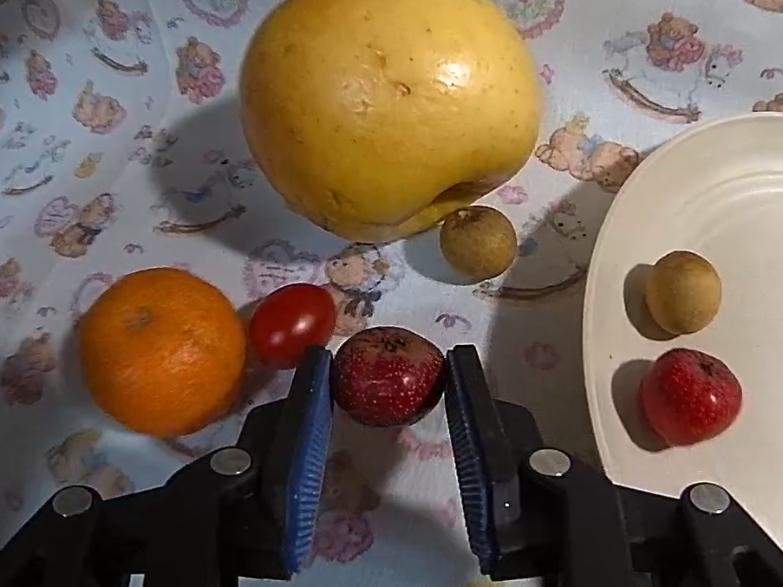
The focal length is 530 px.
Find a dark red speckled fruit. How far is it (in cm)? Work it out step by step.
Position in the image: (386, 376)
Edge pixels: (388, 327), (388, 427)
Size in the image = 427 - 327 = 100 px
Real size ~ 2.3 cm
Distance from the camera = focal length * real size / size in the image = 530 * 2.3 / 100 = 12.2 cm
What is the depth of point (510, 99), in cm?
13.2
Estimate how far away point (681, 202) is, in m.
0.158
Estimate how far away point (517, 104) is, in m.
0.134
